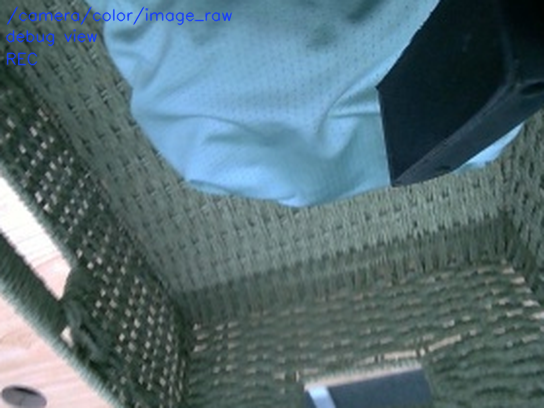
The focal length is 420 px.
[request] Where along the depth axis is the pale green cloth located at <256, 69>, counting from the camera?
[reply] 15.8 centimeters
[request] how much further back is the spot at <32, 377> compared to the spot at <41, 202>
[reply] 19.9 centimeters
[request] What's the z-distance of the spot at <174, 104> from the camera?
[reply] 17.9 centimeters
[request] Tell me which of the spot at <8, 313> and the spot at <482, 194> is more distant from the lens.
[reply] The spot at <8, 313>
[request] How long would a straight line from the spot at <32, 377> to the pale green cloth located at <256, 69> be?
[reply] 41.7 centimeters
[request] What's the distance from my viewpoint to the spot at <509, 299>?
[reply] 29.8 centimeters
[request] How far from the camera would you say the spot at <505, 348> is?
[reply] 27.7 centimeters
